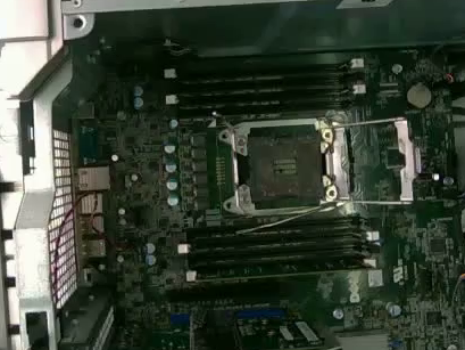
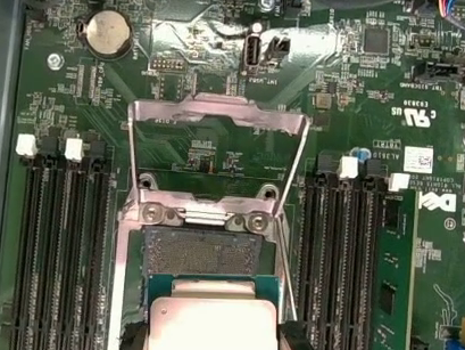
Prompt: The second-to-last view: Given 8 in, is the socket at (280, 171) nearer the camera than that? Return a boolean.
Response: False

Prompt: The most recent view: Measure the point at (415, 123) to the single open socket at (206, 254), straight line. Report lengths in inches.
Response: The real-world distance between the point at (415, 123) and the single open socket at (206, 254) is approximately 4.4 in.

